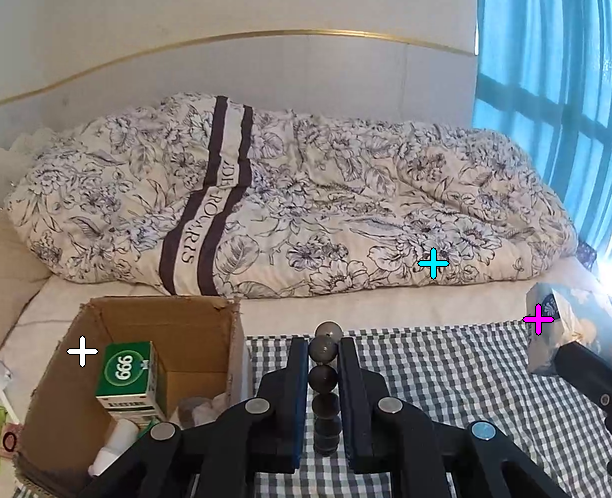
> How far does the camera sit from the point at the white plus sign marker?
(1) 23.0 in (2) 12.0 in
(2)
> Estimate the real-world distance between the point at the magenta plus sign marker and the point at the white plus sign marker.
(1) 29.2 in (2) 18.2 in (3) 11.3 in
(2)
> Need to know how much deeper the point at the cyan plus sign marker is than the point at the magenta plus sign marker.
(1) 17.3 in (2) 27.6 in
(1)
